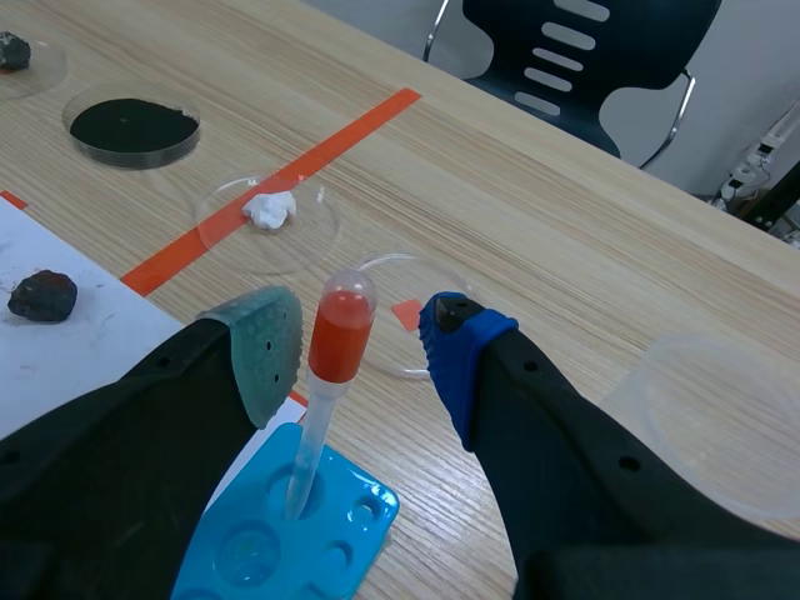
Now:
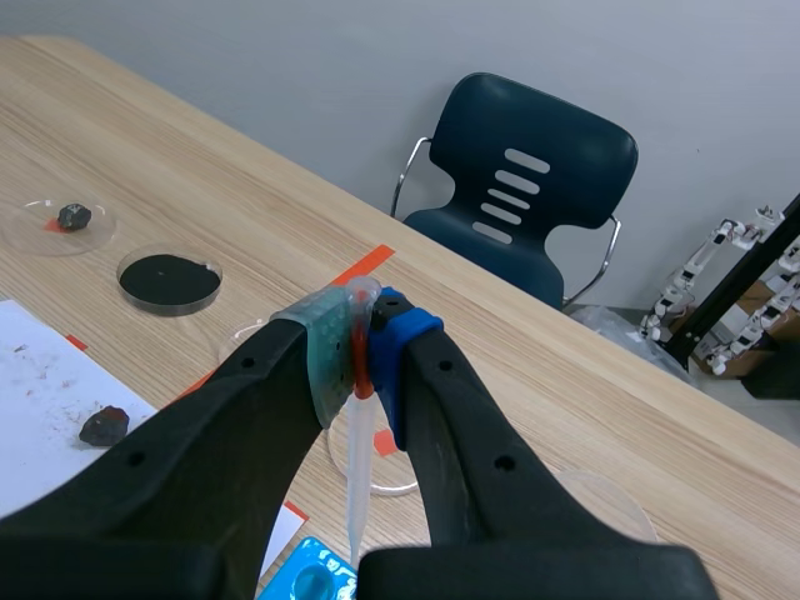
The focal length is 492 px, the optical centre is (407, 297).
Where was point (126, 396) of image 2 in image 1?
[77, 262]
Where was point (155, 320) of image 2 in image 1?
[116, 174]
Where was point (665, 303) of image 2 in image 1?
[734, 184]
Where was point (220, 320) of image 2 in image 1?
[200, 173]
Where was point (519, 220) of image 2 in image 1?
[569, 86]
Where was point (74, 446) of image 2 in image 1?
[6, 321]
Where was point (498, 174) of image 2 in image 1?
[545, 28]
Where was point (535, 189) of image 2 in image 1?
[590, 44]
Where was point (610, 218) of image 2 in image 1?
[683, 73]
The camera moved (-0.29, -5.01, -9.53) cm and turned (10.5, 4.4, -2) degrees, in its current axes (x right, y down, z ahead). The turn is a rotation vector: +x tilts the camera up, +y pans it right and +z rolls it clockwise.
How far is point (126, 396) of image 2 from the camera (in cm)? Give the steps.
In image 1: (77, 262)
Lens distortion: small
With the camera's turn undone = (77, 262) rotated by (-10.5, -4.4, 2) degrees = (18, 340)
Disparity in x = 18 - 126 = -108 px
Pixels from centre = 18 - 407 = -389 px
Depth = (focal length * move right - pixels from centre * move ahead) / disparity = (492 * (-0.29) - (-389) * (-9.53)) / (-108) = (-142.68 - 3707.17) / (-108) = -3849.85 / (-108) = 35.6 cm
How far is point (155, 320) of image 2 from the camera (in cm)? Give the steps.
In image 1: (116, 174)
Lens distortion: small
With the camera's turn undone = (116, 174) rotated by (-10.5, -4.4, 2) degrees = (76, 252)
Disparity in x = 76 - 155 = -79 px
Pixels from centre = 76 - 407 = -331 px
Depth = (focal length * move right - pixels from centre * move ahead) / disparity = (492 * (-0.29) - (-331) * (-9.53)) / (-79) = (-142.68 - 3154.43) / (-79) = -3297.11 / (-79) = 41.7 cm
